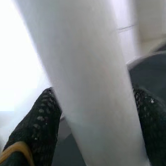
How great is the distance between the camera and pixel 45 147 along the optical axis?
0.061 m

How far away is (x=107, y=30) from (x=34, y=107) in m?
0.046

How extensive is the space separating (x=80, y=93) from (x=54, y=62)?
0.049 feet

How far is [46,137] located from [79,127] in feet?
0.047

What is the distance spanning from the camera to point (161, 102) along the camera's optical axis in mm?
65

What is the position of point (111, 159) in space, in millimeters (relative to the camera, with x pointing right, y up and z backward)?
(12, -33, -63)

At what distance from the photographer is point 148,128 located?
0.213 feet

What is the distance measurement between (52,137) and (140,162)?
0.042 metres

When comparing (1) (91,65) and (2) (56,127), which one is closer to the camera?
(1) (91,65)

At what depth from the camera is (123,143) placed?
6.1 cm

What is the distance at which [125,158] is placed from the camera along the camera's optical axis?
0.207ft

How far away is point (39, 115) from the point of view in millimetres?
62

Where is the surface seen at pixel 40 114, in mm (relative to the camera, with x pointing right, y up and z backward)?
(-19, -14, -63)

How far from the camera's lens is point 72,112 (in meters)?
0.059

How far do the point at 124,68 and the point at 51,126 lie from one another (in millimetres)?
41

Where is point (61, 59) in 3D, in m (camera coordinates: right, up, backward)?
(-0.008, 0.008, -0.051)

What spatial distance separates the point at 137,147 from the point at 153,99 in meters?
0.023

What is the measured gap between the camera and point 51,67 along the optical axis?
0.179 feet

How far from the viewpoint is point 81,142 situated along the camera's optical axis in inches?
2.62
